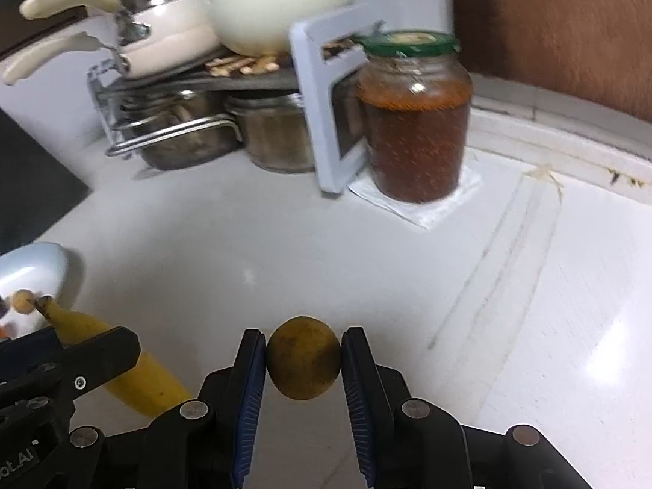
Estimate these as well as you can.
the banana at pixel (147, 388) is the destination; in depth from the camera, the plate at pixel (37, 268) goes closer
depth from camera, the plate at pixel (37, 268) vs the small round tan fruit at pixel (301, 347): farther
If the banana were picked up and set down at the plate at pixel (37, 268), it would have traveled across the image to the left.
